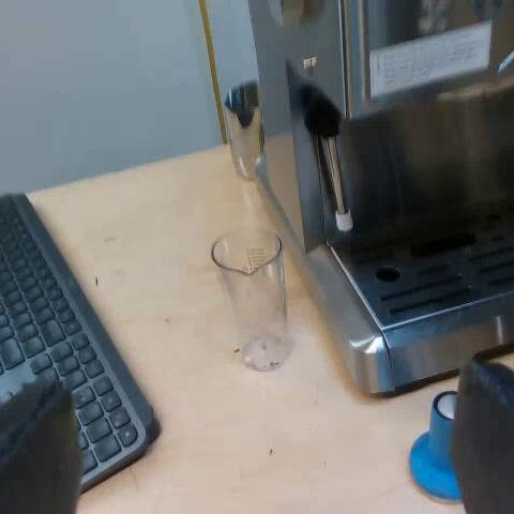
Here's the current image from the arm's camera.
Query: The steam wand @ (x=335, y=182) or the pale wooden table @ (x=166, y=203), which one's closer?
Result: Looks like the steam wand.
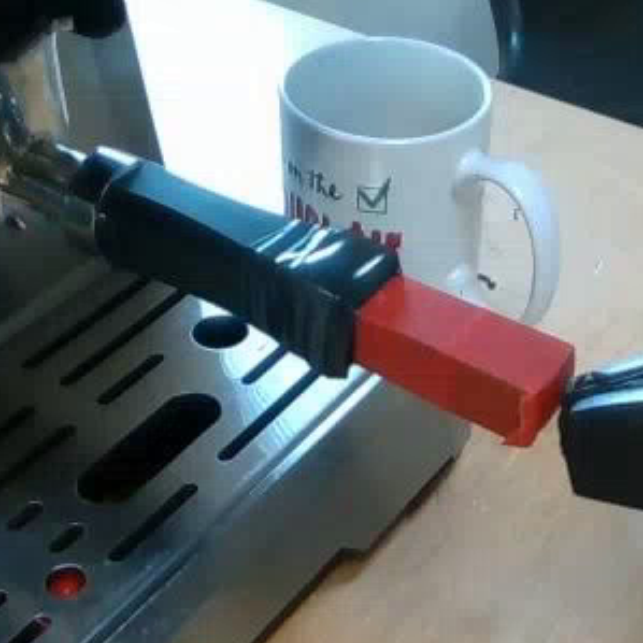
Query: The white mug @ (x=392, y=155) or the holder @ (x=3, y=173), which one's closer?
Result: Looks like the holder.
